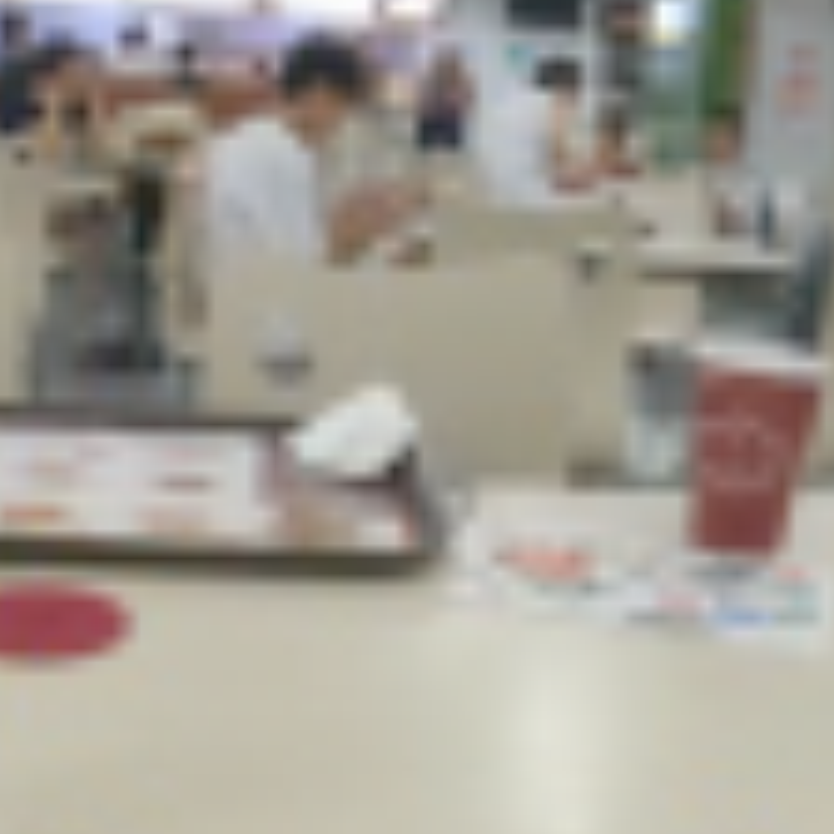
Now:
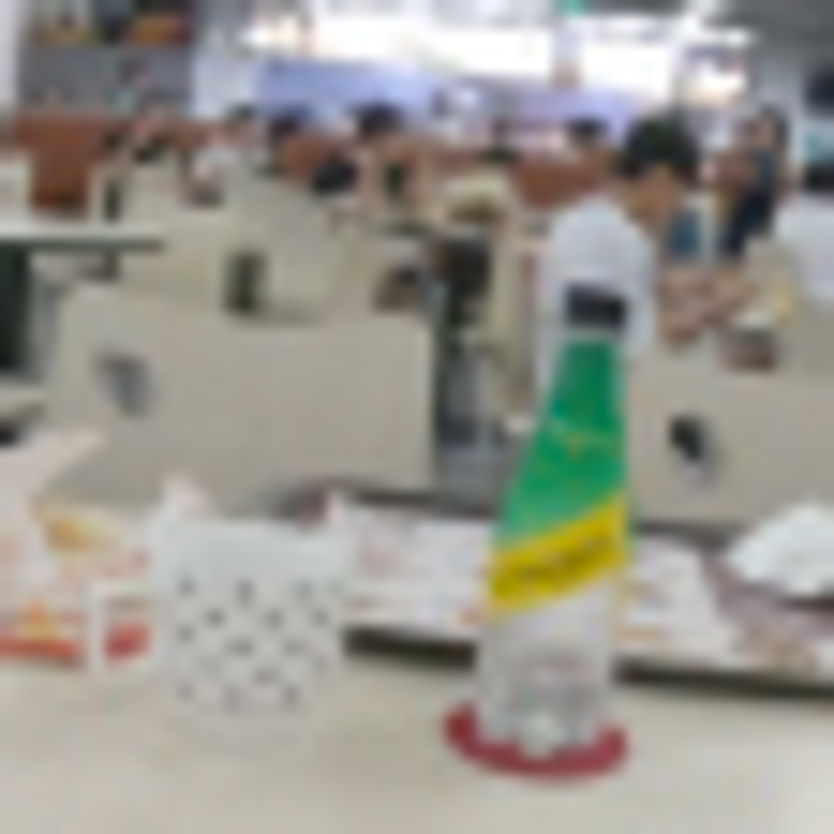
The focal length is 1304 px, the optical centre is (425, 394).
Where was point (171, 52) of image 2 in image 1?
out of view
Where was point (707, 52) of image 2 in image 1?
out of view
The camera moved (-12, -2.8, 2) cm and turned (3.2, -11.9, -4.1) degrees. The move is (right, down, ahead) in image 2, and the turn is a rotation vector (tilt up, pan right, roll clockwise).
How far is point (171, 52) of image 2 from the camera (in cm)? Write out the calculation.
In image 1: out of view, so can't triangulate
Depth by eye ≈ 768.9 cm
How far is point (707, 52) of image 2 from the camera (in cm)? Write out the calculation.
In image 1: out of view, so can't triangulate
Depth by eye ≈ 766.6 cm
